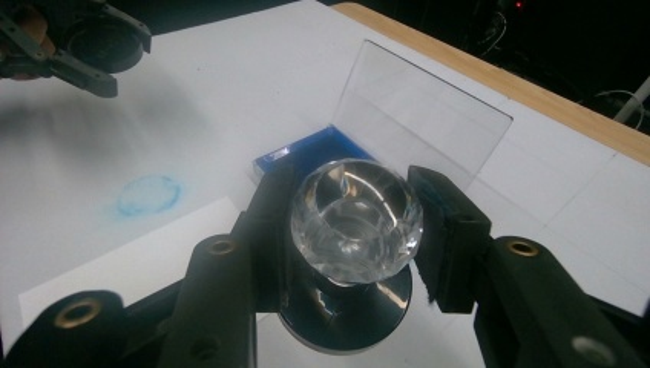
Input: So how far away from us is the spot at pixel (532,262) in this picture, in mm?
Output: 64 mm.
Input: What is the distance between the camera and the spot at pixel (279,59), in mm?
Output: 441 mm.
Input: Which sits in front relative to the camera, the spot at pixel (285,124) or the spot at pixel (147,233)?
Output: The spot at pixel (147,233).
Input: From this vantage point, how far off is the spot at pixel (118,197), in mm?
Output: 270 mm.
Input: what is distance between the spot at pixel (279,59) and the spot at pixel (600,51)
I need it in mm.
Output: 1667 mm.
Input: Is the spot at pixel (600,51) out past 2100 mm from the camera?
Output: No.
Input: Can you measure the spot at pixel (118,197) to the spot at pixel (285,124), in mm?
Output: 164 mm.
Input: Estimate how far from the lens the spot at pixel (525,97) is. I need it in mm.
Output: 432 mm.
